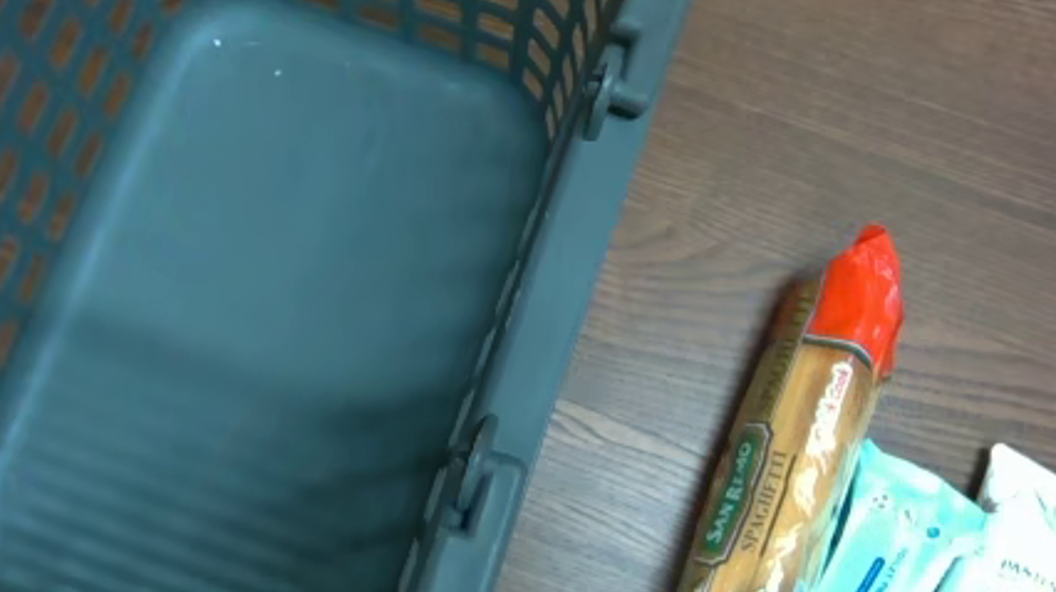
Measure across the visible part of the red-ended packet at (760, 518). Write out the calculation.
Physical span ≈ 6.4 cm
Endpoints: (701, 498), (823, 540)
Apparent span = sqrt((823 - 701)^2 + (540 - 498)^2) = 129 px
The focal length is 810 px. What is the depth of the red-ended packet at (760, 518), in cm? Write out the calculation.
Depth = focal length * physical span / apparent span = 810 * 6.4 / 129 = 40.2 cm
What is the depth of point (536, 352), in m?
0.18
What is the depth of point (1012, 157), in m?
0.50
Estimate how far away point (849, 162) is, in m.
0.49
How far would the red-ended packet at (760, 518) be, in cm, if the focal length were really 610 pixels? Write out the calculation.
Depth = focal length * physical span / apparent span = 610 * 6.4 / 129 = 30.3 cm
